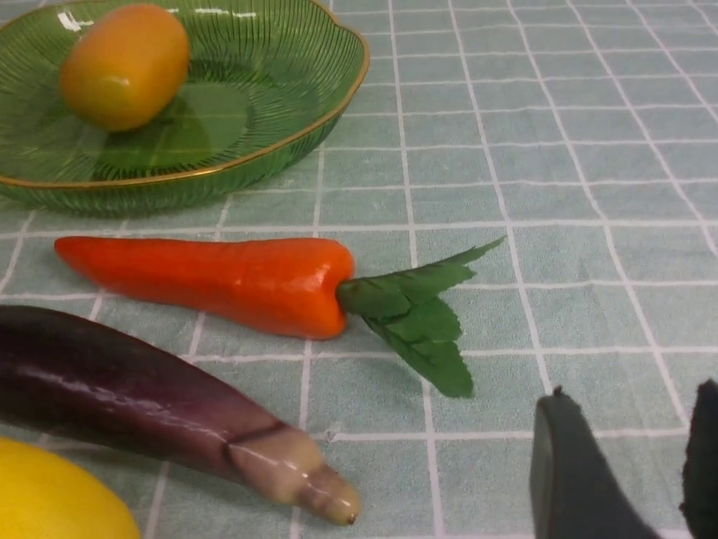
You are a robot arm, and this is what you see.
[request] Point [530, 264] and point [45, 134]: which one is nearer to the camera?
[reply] point [530, 264]
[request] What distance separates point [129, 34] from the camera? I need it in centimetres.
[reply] approximately 38.0 cm
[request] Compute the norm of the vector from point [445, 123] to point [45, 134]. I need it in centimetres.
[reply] approximately 24.1 cm
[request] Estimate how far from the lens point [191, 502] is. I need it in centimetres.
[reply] approximately 23.5 cm
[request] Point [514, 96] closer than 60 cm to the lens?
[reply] yes
